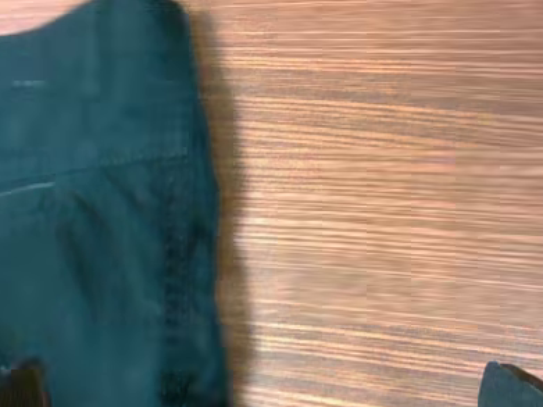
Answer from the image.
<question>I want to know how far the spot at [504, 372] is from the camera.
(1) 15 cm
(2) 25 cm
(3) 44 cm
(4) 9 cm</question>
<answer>4</answer>
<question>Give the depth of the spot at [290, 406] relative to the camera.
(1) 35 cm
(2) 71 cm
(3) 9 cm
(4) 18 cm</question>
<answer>4</answer>
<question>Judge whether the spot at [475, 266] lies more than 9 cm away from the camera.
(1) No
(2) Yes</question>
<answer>2</answer>
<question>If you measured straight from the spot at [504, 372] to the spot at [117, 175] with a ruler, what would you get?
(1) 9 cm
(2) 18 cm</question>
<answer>2</answer>
